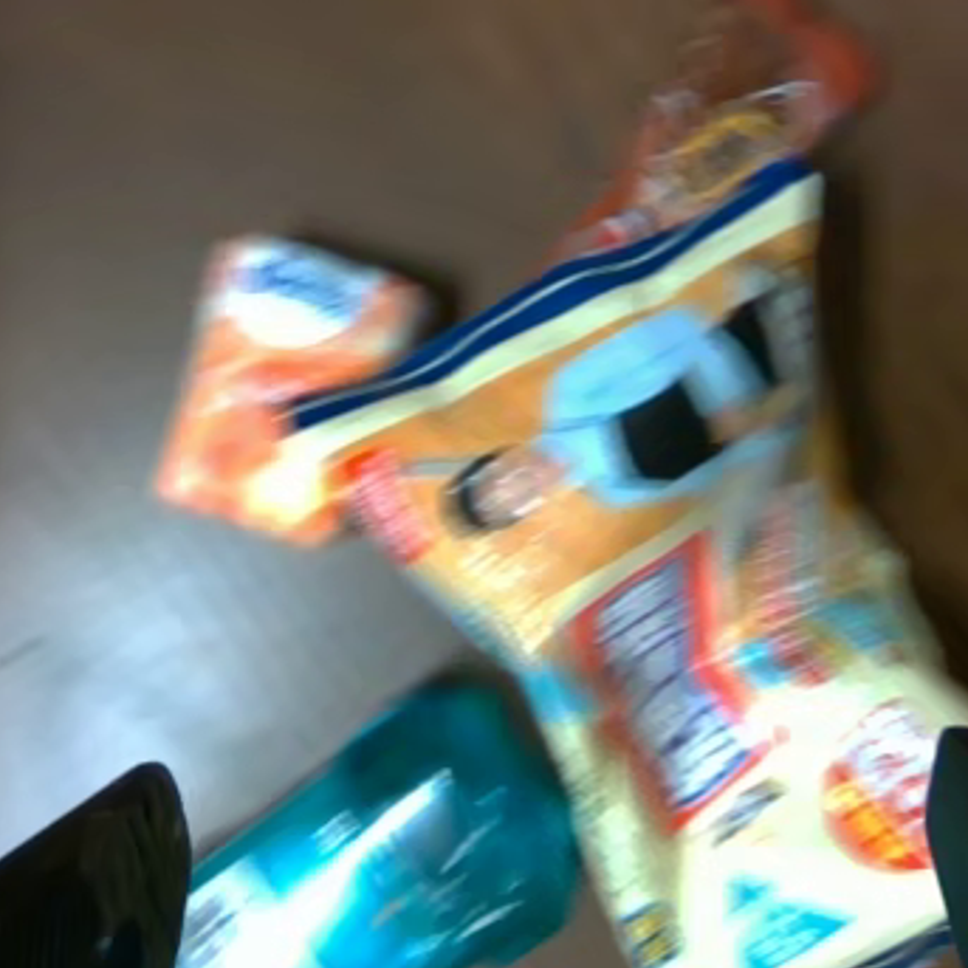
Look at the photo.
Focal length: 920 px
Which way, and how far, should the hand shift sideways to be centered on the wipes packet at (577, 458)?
right by 0.01 meters

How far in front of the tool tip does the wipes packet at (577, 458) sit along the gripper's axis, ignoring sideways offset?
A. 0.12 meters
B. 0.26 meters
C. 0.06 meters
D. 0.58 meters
A. 0.12 meters

